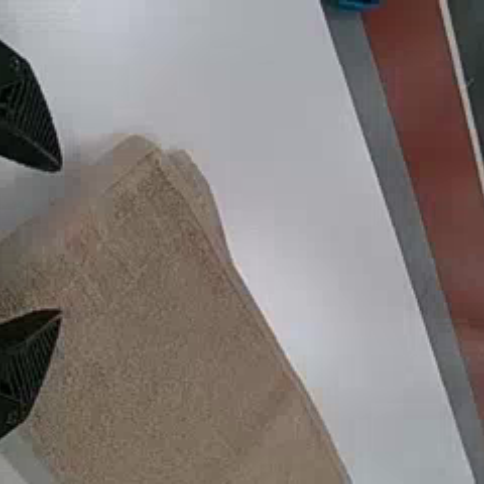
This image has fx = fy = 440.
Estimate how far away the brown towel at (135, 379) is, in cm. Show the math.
Real span ≈ 16.5 cm
Endpoints: (35, 449), (251, 300)
Span in the image = √((251 − 35)² + (449 − 300)²) = 262 px
Distance from the camera = focal length × real span ÷ span in the image = 440 × 16.5 ÷ 262 = 27.7 cm
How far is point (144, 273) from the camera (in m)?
0.263
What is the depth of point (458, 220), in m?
2.547
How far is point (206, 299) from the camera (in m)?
0.294
